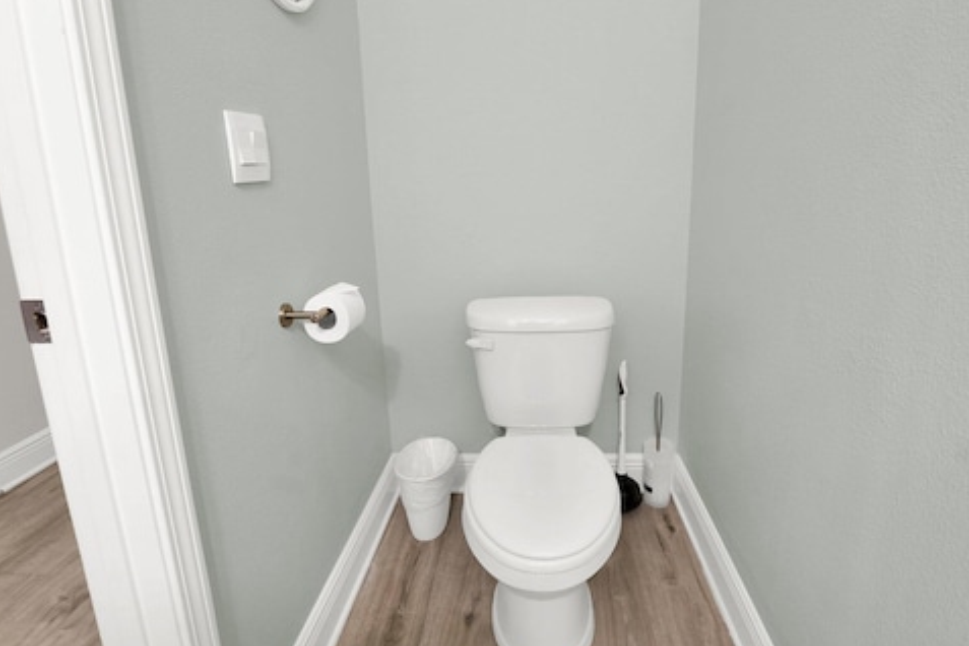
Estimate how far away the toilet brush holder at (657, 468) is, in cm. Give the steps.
Edge pixels: (654, 439), (652, 506)
Real size ≈ 21.8 cm
Size in the image = √((654 − 652)² + (506 − 439)²) = 67 px
Focal length ≈ 520 px
Distance = focal length × real size / size in the image = 520 × 21.8 / 67 = 169.2 cm
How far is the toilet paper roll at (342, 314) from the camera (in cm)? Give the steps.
Edge pixels: (303, 310), (366, 310)
Real size ≈ 12.8 cm
Size in the image = 366 − 303 = 63 px
Distance = focal length × real size / size in the image = 520 × 12.8 / 63 = 105.7 cm
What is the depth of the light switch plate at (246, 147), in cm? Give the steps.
Edge pixels: (242, 111), (252, 184)
Real size ≈ 12.7 cm
Size in the image = √((252 − 242)² + (184 − 111)²) = 74 px
Distance = focal length × real size / size in the image = 520 × 12.7 / 74 = 89.2 cm
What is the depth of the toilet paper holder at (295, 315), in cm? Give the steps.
Edge pixels: (277, 315), (335, 317)
Real size ≈ 11.6 cm
Size in the image = √((335 − 277)² + (317 − 315)²) = 58 px
Distance = focal length × real size / size in the image = 520 × 11.6 / 58 = 104.0 cm
